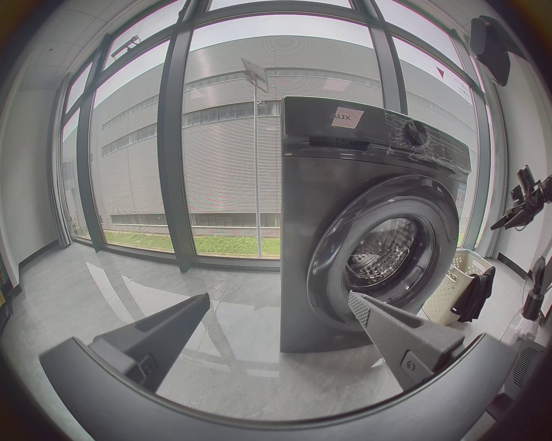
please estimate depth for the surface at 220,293 ~82.5 centimetres
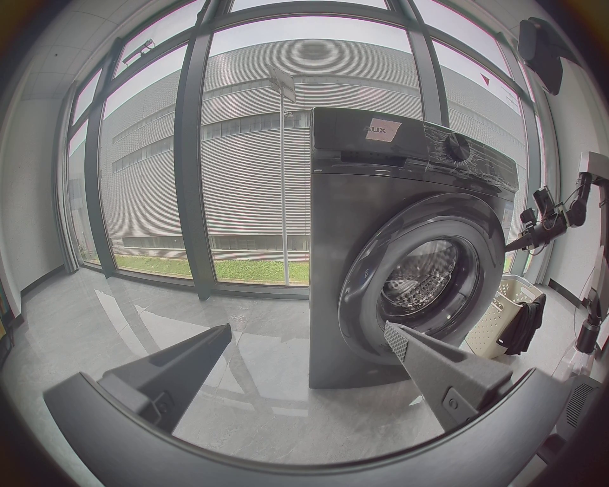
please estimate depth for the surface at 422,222 ~25.4 centimetres
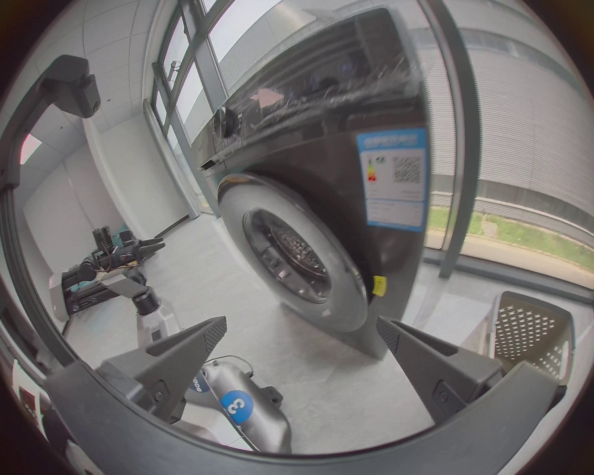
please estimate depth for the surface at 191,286 ~120.7 centimetres
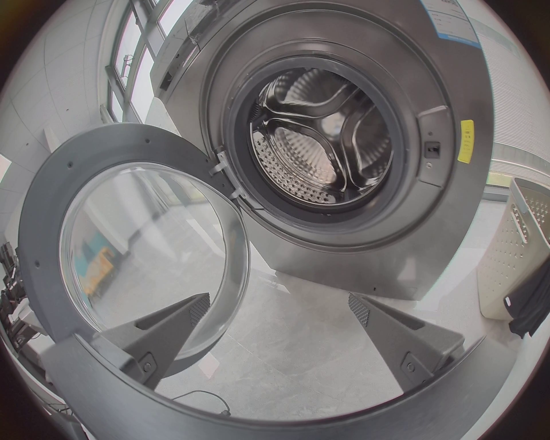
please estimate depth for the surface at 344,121 ~36.2 centimetres
